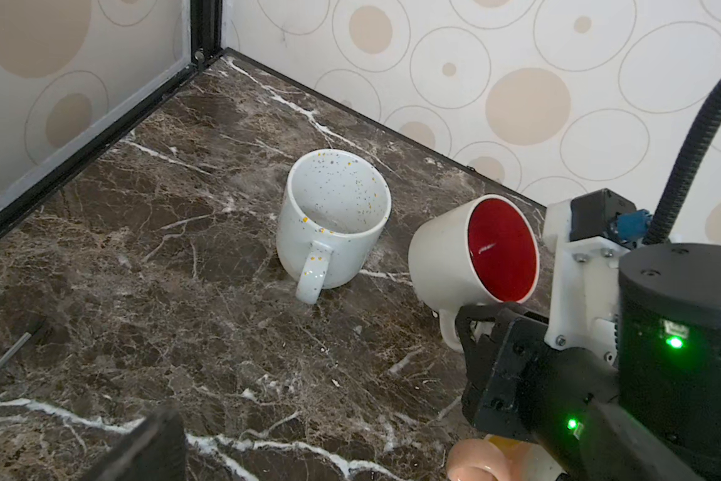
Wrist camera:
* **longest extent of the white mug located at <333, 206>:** 114 mm
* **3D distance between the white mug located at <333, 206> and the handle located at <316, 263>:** 120 mm
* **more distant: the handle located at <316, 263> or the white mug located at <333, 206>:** the white mug
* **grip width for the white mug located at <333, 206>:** 80 mm
